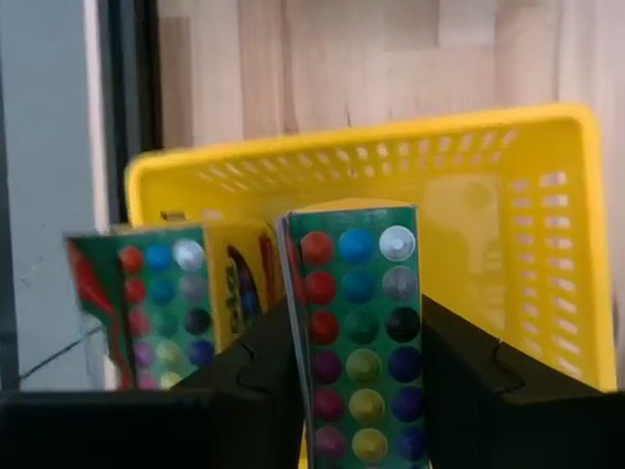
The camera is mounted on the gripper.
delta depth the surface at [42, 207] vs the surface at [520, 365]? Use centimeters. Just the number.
115.7
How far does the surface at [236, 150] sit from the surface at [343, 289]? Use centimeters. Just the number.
8.0
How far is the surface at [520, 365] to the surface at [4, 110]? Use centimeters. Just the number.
154.8
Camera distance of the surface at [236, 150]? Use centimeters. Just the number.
14.2
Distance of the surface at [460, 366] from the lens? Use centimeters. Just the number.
6.9
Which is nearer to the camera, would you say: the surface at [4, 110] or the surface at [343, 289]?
surface at [343, 289]
